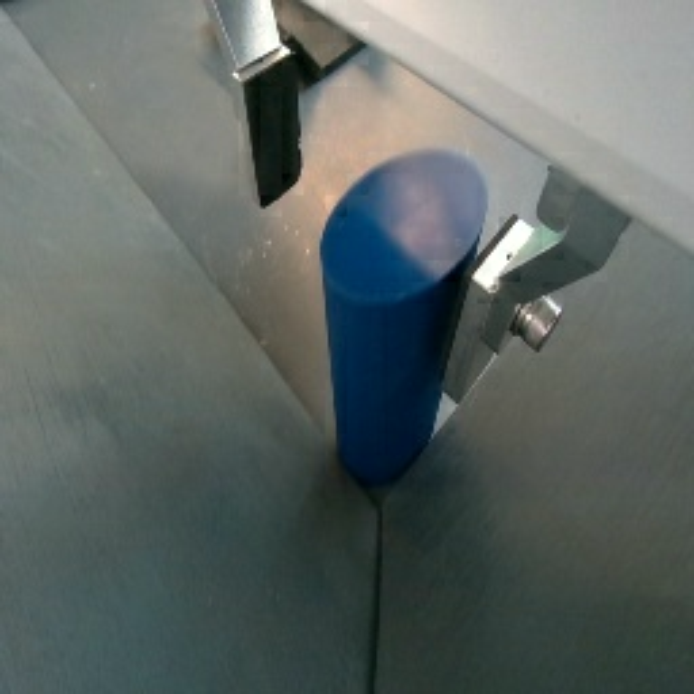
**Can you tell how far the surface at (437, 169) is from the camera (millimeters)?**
123 mm.

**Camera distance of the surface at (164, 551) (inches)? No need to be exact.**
4 in.

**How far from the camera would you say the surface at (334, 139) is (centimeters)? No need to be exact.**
29 cm.

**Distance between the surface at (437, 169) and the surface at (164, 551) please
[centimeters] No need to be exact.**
11 cm.

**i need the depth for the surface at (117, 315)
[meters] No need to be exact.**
0.17 m.

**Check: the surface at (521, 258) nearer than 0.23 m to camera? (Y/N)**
Y.

